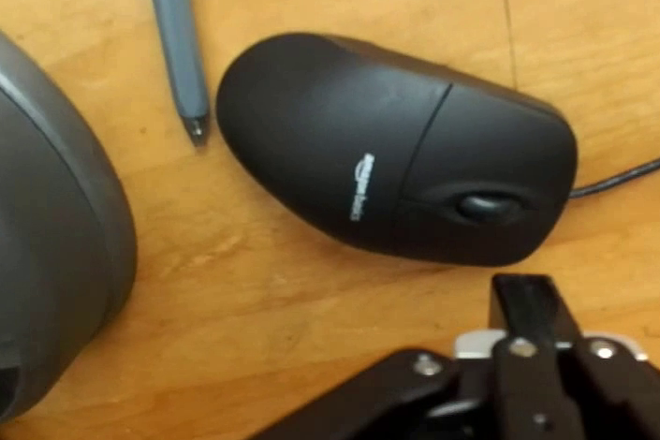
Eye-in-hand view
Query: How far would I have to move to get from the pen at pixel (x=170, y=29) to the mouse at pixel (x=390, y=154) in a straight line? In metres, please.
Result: ~0.073 m
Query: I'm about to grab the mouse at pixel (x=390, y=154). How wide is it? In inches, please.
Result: ~2.3 in
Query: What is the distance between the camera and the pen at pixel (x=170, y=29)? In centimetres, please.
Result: ~19.3 cm
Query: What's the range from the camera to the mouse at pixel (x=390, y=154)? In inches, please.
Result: ~7.2 in
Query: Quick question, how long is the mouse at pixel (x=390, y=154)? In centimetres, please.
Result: ~10.5 cm
